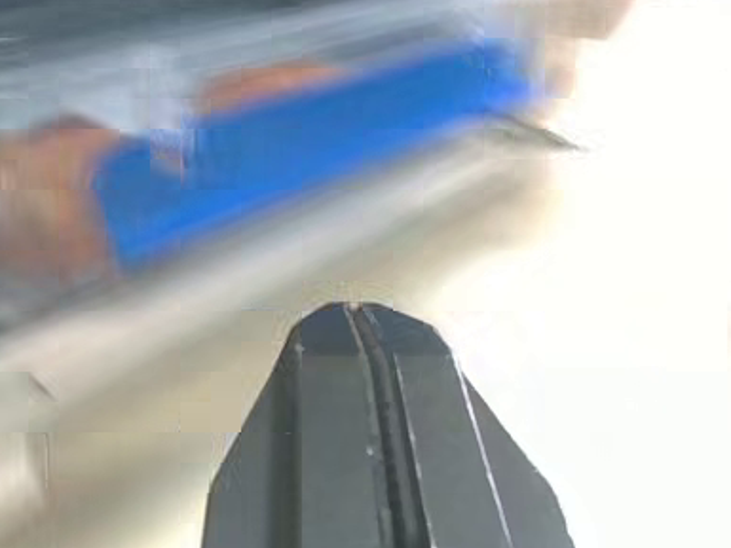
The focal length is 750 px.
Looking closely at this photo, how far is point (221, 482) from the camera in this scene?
6.6 centimetres

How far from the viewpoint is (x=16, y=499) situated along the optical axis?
0.162 m

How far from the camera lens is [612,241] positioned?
28.2cm

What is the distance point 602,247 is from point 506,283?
47mm

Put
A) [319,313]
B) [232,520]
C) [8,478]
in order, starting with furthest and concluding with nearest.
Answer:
[8,478] > [319,313] > [232,520]

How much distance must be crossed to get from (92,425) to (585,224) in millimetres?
192

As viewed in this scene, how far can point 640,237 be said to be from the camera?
0.935 ft

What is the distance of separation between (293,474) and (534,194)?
0.812ft

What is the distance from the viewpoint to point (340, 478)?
6.2cm

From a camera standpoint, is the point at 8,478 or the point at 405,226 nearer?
the point at 8,478

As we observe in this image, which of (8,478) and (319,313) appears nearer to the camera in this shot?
(319,313)

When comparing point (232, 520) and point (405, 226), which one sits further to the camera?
point (405, 226)

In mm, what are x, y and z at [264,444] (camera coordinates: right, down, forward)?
(-9, 16, 68)

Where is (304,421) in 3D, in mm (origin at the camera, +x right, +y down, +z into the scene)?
(-6, 13, 67)

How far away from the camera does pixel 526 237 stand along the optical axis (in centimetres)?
27.5

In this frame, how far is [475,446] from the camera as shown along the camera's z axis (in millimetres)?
69

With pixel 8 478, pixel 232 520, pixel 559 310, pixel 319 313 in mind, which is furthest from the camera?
pixel 559 310

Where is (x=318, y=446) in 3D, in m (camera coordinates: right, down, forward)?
(-0.004, 0.015, 0.065)

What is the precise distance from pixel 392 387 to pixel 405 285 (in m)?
0.170

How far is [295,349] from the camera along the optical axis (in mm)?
77

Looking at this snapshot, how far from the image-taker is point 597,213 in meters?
0.294

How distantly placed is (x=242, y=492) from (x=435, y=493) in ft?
0.054
